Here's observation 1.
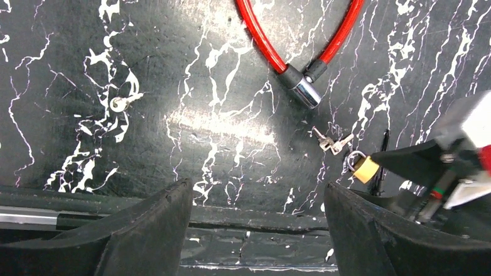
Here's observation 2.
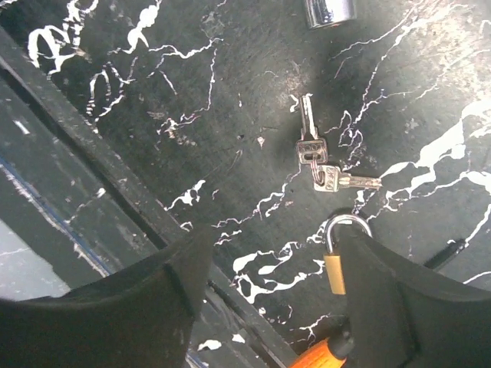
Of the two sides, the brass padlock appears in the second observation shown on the right.
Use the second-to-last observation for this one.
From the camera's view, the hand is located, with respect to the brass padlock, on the left.
